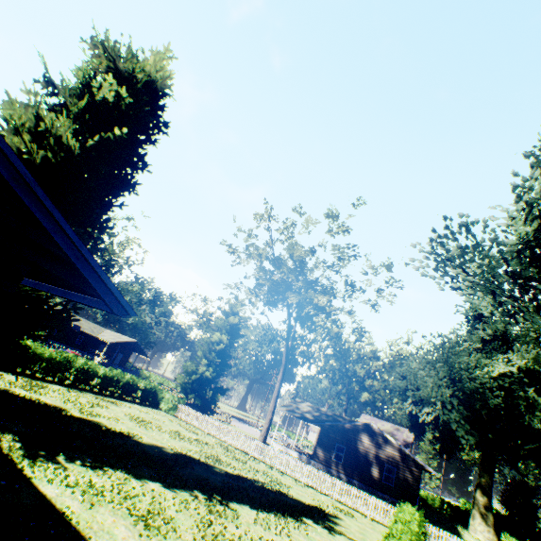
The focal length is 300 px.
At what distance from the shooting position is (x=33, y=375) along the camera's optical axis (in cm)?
2179

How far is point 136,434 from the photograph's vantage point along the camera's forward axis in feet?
56.4

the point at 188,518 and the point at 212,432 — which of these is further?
the point at 212,432

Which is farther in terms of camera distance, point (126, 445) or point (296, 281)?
point (296, 281)

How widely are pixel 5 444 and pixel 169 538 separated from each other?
6.27 metres

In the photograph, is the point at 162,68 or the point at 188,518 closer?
the point at 188,518

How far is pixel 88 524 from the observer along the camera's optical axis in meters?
7.14

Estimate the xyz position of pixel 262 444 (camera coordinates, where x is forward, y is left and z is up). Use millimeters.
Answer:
(25434, 633, -15017)

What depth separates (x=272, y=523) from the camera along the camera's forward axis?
12.1 m

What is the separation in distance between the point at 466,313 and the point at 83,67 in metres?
45.4

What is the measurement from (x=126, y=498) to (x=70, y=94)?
18.0 meters

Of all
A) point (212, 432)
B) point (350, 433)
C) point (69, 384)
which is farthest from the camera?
point (350, 433)

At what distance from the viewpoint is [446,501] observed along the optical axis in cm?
4344

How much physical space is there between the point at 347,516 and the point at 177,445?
38.2 ft

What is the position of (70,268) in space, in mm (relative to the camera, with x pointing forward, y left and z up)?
(4314, 2854, 14)

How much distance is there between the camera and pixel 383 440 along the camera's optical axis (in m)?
30.0

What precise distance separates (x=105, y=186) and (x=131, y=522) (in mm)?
15411

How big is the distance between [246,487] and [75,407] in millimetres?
11016

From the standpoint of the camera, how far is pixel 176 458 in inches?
613

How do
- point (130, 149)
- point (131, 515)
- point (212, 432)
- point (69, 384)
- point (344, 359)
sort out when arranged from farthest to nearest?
point (344, 359), point (212, 432), point (69, 384), point (130, 149), point (131, 515)

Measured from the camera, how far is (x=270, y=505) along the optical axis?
14237 millimetres

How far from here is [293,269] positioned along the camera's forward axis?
2832 cm

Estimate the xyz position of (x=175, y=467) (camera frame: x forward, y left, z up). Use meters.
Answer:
(14.10, 4.55, -9.48)
